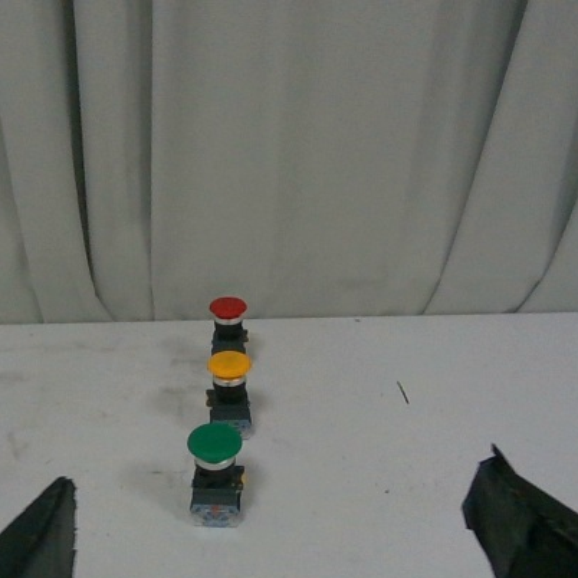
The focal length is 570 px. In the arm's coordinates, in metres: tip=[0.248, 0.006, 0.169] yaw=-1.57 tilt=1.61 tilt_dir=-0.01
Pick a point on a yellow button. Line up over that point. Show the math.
Yellow button: pixel (229, 386)
Spot straight below the gripper: below the picture
Gap right in the picture ≈ 0.007 m
Gap up in the picture ≈ 0.336 m
Picture right, in the arm's axes = (cos(yaw), sin(yaw)) = (cos(-1.57), sin(-1.57)) = (0.001, -1.000)
Picture up, in the arm's axes = (-sin(yaw), cos(yaw)) = (1.000, 0.001)
Move = gap right × picture right + gap up × picture up = 0.007 × (0.001, -1.000) + 0.336 × (1.000, 0.001) = (0.336, -0.007) m
New position = tip + move = (0.248, 0.006) + (0.336, -0.007) = (0.584, -0.001) m
Length of the move = √(0.336² + (-0.007)²) = 0.336 m
Lined up before the move (within 0.02 m)? 0.336 ≥ 0.02, so no
